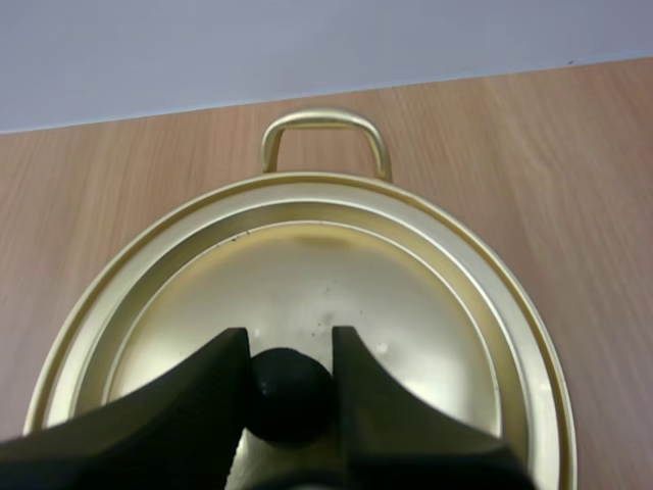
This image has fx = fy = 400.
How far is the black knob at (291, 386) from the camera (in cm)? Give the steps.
True span ≈ 2.5 cm
Opposite edges: (286, 444), (295, 350)
Apparent span = √((295 - 286)² + (444 - 350)²) = 94 px
Depth = focal length × true span / apparent span = 400 × 2.5 / 94 = 10.6 cm
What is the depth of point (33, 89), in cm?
26.7
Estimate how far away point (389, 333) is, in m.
0.138
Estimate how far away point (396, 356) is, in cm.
13.5
